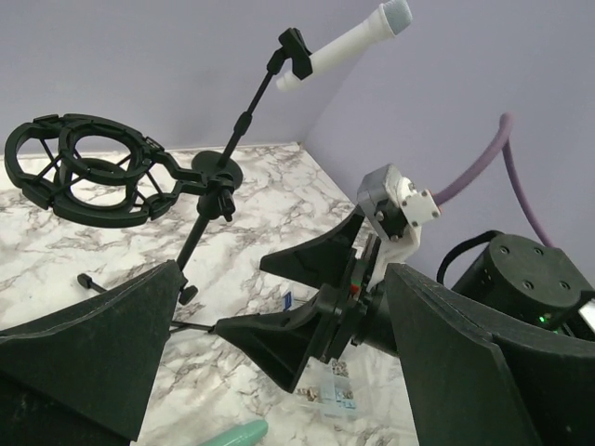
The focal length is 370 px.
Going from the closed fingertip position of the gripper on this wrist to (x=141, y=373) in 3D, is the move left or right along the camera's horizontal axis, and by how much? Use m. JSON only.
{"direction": "left", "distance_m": 0.043}

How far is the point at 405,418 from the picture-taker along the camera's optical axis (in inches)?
23.59

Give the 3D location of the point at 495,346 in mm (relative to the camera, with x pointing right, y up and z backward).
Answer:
(37, -23, -69)

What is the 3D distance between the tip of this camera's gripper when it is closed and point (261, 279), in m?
0.496

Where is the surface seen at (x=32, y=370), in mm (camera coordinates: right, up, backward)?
(-49, -26, -66)

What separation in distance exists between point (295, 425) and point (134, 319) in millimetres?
457

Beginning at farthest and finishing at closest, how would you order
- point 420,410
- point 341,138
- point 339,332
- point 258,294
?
point 341,138, point 258,294, point 339,332, point 420,410

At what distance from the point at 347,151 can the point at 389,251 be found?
80.4cm

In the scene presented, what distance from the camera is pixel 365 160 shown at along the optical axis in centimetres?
98.3

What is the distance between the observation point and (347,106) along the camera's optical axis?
98.4 cm

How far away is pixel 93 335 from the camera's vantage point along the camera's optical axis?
0.086 m

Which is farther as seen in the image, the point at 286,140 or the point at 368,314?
the point at 286,140

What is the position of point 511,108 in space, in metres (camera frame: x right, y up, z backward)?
(0.441, 0.248, -0.750)

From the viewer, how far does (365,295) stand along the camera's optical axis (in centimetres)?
24.9

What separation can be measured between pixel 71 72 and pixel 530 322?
60.6 cm

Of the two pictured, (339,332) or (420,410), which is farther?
(339,332)

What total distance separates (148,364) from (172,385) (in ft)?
1.232

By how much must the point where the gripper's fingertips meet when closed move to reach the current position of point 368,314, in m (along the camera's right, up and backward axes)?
(0.056, -0.045, -0.117)

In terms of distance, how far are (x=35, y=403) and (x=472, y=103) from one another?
0.900 metres

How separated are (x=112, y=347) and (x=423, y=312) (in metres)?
0.086

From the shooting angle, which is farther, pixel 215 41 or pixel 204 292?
pixel 215 41

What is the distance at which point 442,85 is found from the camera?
827 millimetres

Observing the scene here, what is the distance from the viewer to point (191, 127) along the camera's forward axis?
741mm

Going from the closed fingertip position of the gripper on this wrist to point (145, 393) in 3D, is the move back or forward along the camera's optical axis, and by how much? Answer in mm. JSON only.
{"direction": "back", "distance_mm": 35}

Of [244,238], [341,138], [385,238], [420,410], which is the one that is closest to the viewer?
[420,410]

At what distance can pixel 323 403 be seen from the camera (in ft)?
1.737

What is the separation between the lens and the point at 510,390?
6.3cm
